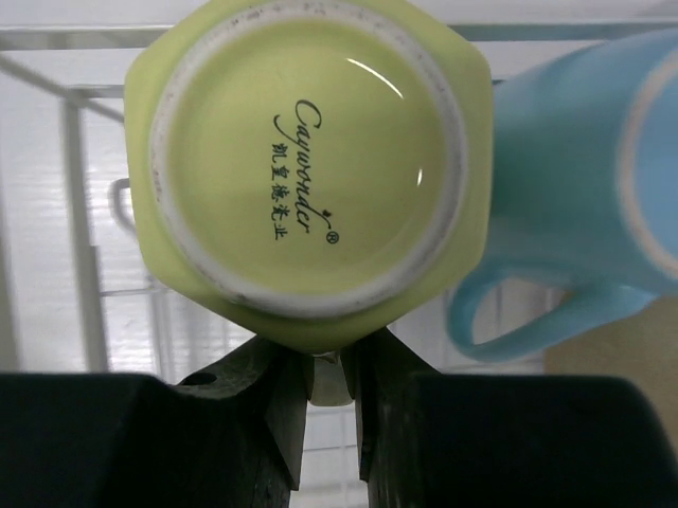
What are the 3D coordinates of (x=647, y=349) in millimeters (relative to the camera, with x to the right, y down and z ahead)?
(123, 40, 169)

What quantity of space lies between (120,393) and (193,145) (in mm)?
56

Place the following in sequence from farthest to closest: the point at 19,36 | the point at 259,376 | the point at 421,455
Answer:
the point at 19,36 > the point at 259,376 > the point at 421,455

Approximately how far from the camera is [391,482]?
0.03 metres

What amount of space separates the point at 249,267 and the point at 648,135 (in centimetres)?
8.4

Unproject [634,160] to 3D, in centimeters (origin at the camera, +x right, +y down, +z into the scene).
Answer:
(5.9, -1.9, 8.4)

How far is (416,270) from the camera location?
0.08m

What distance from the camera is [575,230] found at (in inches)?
4.00

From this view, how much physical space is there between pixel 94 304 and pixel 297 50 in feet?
0.66

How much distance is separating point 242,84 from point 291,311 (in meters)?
0.04

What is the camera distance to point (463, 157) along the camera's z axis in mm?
78

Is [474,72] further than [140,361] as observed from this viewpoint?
No

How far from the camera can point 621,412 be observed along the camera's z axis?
33 millimetres

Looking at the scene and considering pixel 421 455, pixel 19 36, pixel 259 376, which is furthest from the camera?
pixel 19 36

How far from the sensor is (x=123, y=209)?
216 millimetres

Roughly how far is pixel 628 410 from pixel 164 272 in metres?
0.08

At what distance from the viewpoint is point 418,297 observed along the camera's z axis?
0.08 metres

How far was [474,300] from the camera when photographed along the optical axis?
166mm

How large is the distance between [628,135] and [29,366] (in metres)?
0.28

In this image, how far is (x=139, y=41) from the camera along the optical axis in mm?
207

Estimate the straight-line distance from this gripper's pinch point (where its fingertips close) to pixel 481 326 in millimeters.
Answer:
128

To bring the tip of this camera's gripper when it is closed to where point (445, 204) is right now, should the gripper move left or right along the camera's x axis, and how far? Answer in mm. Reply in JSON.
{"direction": "right", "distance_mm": 24}

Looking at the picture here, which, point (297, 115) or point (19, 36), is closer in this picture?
point (297, 115)

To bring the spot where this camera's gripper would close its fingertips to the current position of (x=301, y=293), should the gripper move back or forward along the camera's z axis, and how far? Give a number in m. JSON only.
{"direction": "back", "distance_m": 0.069}

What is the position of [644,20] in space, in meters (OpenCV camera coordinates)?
(0.160, -0.124, 0.222)

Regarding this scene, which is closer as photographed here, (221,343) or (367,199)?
(367,199)

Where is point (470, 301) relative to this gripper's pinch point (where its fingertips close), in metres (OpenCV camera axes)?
(0.055, 0.001, 0.017)
